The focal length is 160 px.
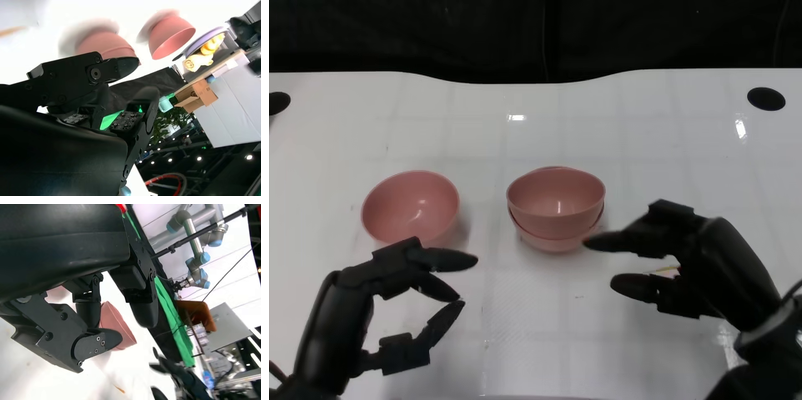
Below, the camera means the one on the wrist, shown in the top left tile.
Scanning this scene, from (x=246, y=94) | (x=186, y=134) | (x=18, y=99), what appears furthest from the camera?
(x=186, y=134)

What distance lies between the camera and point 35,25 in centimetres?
21.2

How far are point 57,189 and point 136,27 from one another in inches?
13.47

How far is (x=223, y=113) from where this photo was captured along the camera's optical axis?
2.166m

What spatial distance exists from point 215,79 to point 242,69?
0.325 m

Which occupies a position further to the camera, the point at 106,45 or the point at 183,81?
the point at 183,81

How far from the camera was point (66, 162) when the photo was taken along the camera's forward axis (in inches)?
2.37

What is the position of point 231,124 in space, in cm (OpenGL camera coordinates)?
(134.4, -34.7, -213.8)

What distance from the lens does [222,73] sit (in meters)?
1.807

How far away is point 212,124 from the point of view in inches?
94.39

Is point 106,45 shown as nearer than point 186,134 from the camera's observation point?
Yes

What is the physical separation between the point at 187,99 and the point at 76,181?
208.0 centimetres

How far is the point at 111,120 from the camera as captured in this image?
873 mm

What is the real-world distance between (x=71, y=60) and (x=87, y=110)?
52 mm

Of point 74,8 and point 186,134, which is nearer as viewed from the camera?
point 74,8

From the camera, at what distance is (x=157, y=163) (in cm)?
530.0

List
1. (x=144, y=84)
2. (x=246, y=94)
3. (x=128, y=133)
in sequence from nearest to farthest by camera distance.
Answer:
(x=128, y=133) → (x=144, y=84) → (x=246, y=94)

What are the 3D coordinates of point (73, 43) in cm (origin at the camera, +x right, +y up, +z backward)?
(-10.4, 9.9, -28.6)

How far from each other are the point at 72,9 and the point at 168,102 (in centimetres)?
92.4

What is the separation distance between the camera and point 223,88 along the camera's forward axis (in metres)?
2.020

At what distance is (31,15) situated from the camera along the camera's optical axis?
19.7 centimetres

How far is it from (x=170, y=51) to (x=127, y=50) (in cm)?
20.2

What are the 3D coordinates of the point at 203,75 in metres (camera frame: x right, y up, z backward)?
(0.770, 0.251, -1.712)
